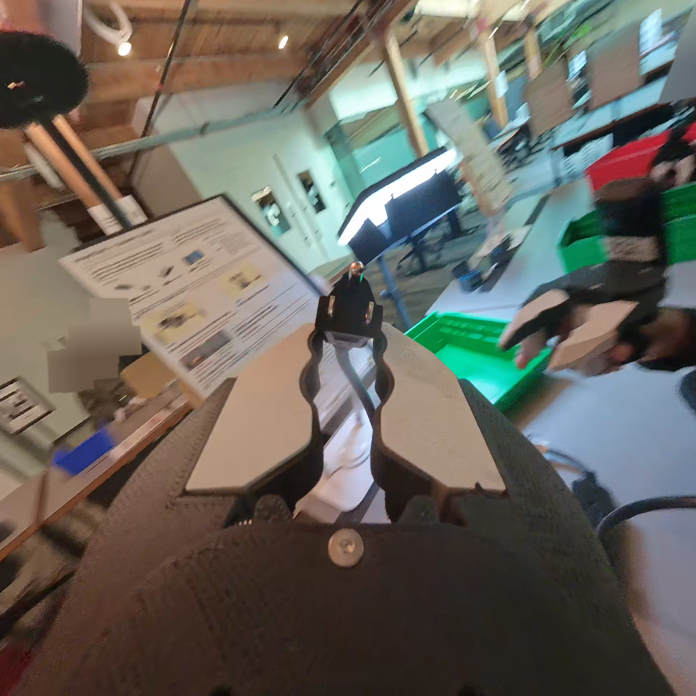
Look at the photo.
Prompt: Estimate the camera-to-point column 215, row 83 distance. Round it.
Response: Roughly 391 centimeters.

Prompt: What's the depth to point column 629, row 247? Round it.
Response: 28 centimeters from the camera.

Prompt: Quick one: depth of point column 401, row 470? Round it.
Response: Somewhere near 7 centimeters.

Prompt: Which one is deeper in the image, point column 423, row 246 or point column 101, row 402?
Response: Point column 423, row 246 lies farther out.

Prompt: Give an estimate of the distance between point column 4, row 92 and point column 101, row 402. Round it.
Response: Best guess: 167 centimeters.

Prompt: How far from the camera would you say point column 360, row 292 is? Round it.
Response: I'd say 11 centimeters.

